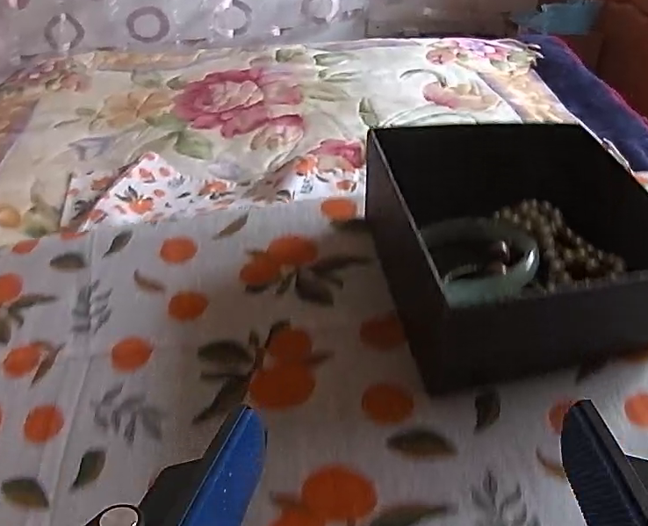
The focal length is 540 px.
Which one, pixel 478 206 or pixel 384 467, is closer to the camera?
pixel 384 467

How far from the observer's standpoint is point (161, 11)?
1793mm

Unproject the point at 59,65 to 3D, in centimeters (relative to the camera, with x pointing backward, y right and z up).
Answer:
(-113.3, -65.5, 46.8)

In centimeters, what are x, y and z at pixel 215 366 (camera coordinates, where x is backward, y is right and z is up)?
(-23.1, -4.8, -4.5)

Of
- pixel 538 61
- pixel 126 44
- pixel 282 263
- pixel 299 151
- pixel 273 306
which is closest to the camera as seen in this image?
pixel 273 306

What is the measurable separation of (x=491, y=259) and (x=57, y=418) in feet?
0.705

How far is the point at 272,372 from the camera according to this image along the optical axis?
0.748ft

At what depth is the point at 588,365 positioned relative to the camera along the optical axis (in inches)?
8.76

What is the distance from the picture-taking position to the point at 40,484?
0.185 meters

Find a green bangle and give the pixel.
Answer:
(491, 265)

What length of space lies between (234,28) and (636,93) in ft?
4.869

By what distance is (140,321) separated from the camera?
25.1 cm

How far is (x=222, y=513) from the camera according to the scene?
9.2cm

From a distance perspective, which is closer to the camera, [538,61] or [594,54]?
[538,61]

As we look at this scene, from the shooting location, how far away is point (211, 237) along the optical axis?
296mm

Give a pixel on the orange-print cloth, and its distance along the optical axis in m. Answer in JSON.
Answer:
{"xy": [326, 493], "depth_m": 0.186}

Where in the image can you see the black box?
(537, 282)

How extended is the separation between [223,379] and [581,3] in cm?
193.6

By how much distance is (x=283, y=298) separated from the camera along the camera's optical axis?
261 mm

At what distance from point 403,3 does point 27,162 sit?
1.611 m
